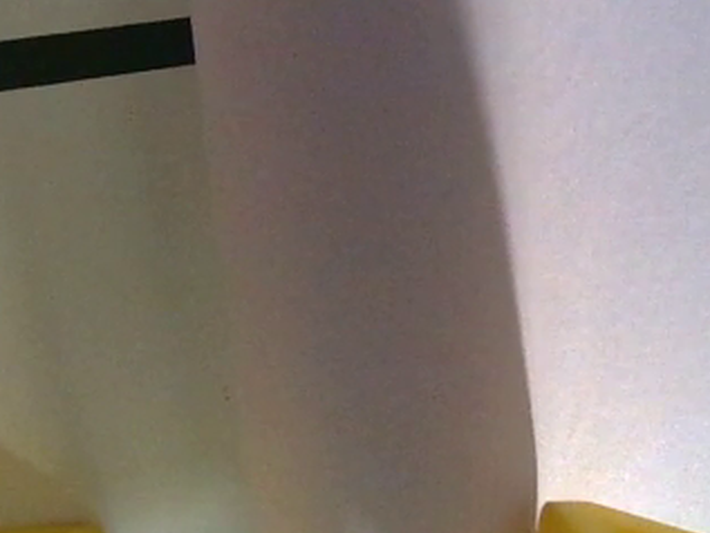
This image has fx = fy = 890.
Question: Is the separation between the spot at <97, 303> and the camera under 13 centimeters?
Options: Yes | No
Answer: Yes

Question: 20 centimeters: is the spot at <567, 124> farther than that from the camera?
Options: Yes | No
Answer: No

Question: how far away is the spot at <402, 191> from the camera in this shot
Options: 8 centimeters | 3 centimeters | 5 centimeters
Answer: 8 centimeters

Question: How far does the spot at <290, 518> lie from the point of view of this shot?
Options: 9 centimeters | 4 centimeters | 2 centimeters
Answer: 9 centimeters

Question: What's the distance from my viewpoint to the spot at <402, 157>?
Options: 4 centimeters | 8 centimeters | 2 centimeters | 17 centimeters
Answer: 8 centimeters

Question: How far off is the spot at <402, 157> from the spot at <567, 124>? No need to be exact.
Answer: 2 centimeters.

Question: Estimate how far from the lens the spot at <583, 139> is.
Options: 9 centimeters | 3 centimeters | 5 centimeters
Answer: 9 centimeters

